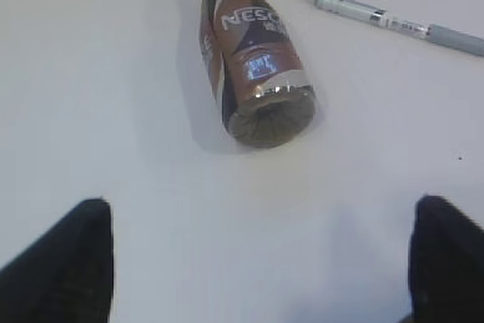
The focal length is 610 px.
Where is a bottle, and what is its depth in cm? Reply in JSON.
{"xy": [265, 96], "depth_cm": 34.7}
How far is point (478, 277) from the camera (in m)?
0.088
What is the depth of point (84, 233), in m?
0.102
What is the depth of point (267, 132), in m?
0.373
